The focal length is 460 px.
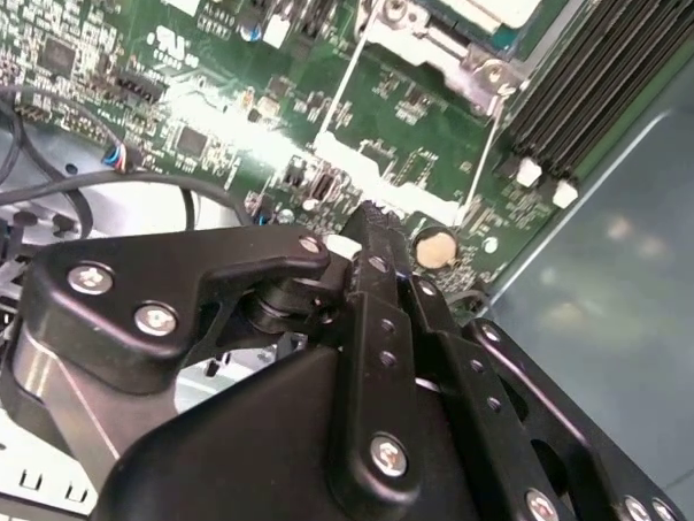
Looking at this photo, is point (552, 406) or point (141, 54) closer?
point (552, 406)

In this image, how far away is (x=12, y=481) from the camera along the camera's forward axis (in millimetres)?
189

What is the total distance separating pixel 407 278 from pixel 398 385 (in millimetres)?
60

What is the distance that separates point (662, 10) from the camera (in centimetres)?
17.1

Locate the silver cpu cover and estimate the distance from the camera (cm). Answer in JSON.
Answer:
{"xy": [431, 38], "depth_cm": 17.1}

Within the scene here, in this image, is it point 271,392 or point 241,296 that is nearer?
point 271,392

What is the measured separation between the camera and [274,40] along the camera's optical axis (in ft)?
0.524

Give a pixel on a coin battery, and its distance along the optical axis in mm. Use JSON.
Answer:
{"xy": [437, 248], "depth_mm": 221}

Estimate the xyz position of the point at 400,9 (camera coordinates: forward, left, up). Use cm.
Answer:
(16.5, -1.9, 9.1)

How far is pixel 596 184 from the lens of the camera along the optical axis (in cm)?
20.3

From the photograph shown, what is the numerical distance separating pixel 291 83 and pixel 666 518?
6.95 inches

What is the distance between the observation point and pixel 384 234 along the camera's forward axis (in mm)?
149

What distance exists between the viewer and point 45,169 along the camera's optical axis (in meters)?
0.194

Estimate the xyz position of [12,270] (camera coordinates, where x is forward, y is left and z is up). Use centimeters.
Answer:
(20.0, 15.0, -0.5)

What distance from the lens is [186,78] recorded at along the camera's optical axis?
0.183 meters

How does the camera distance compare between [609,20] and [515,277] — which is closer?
[609,20]

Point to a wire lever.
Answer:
(342,90)

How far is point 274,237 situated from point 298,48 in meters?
0.086

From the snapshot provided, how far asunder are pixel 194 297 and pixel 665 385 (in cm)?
14.2

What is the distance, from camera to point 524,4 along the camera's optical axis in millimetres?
164
